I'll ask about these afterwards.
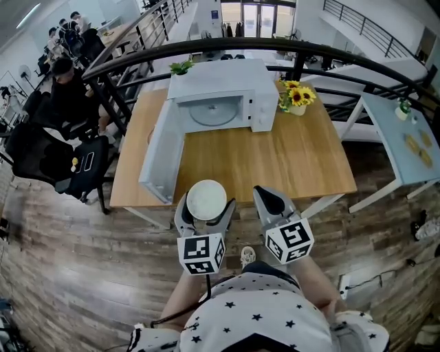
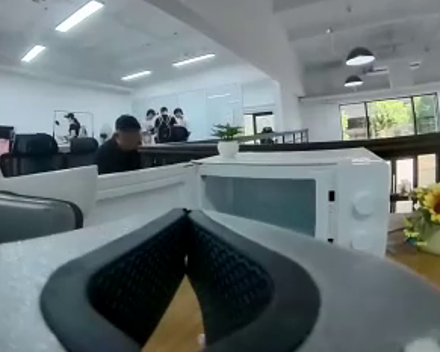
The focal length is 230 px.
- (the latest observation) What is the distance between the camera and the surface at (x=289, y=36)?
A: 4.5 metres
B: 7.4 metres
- A
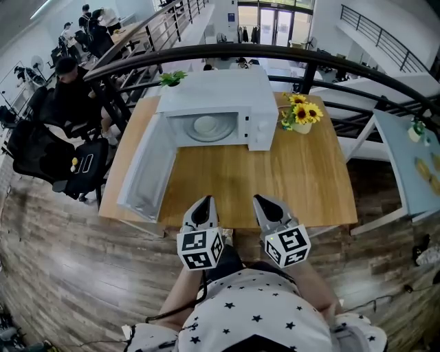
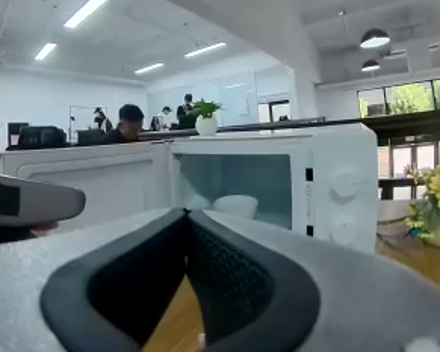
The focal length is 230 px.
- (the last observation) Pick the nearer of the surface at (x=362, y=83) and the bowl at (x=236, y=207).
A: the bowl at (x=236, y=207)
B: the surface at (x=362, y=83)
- A
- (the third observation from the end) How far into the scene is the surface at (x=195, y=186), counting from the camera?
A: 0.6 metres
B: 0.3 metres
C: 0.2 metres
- A
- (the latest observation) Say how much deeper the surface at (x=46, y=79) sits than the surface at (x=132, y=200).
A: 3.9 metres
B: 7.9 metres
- A
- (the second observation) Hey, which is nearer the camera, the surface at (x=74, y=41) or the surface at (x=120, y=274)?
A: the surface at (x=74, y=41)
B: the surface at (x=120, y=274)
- B
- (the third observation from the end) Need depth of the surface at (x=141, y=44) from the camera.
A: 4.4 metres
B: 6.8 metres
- A
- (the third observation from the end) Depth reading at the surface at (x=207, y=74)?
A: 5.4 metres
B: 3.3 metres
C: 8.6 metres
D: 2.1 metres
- A
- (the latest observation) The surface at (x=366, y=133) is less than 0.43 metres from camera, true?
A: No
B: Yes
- B
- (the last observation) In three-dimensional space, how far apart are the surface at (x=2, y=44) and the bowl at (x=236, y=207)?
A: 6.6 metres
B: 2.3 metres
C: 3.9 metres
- A
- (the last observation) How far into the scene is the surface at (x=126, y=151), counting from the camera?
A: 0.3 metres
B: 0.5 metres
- B
